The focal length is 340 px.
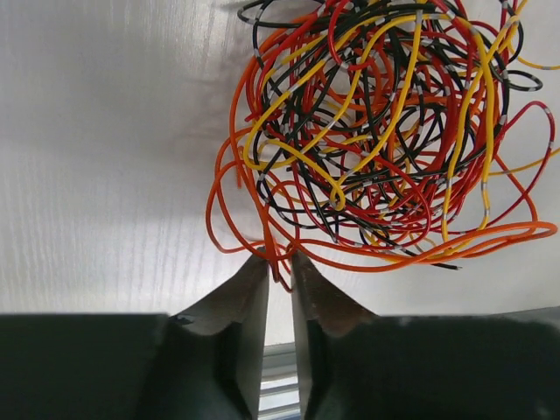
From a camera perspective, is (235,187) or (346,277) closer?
(235,187)

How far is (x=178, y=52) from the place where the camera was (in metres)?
0.120

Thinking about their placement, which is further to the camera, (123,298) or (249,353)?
(123,298)

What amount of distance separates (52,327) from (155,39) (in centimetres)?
11.1

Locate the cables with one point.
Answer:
(376, 131)

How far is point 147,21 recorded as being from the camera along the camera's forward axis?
11.2 cm

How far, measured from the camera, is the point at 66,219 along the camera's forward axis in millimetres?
137

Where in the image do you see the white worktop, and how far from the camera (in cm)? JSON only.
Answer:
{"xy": [105, 131], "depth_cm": 12.5}

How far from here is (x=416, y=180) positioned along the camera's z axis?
134 millimetres

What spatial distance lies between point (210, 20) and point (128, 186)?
7.1 centimetres

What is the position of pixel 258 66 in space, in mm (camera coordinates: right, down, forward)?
(-8, -53, 122)

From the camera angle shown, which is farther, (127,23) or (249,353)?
(127,23)

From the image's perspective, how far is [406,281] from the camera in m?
0.247

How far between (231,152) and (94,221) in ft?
0.210

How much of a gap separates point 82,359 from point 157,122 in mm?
114

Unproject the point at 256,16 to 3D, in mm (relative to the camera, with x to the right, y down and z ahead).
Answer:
(-9, -71, 122)

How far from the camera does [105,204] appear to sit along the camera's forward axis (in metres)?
0.139

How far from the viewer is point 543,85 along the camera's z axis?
0.189 meters

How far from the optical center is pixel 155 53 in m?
0.117
